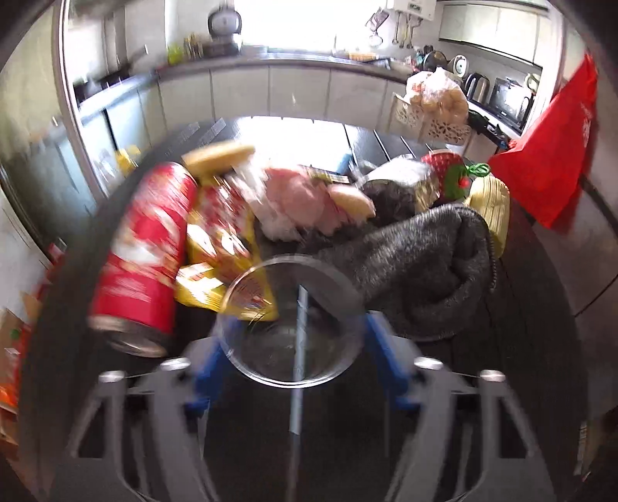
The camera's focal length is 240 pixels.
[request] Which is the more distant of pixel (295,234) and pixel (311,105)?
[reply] pixel (311,105)
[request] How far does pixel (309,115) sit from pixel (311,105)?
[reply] about 0.078 m
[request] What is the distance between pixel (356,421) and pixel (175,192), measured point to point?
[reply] about 0.215 m
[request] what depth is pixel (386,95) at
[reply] about 1.272 m
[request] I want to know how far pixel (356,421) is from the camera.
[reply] about 0.123 m
